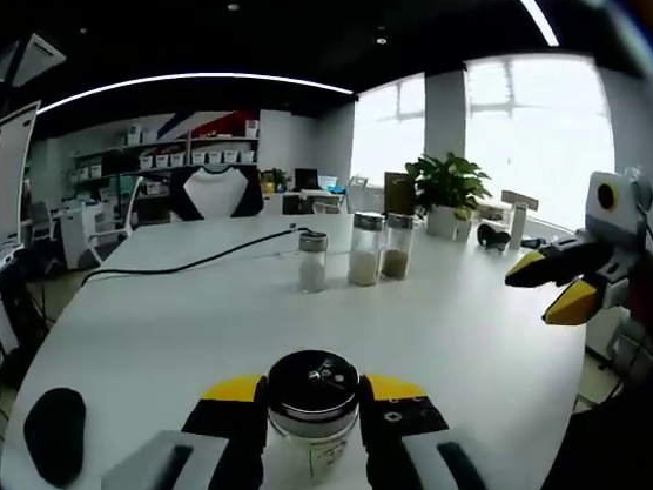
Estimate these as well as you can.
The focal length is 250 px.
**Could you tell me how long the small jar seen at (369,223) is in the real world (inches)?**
5.1 inches.

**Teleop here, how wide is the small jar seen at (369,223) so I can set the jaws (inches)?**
2.0 inches.

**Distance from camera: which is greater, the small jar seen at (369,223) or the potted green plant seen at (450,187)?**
The potted green plant.

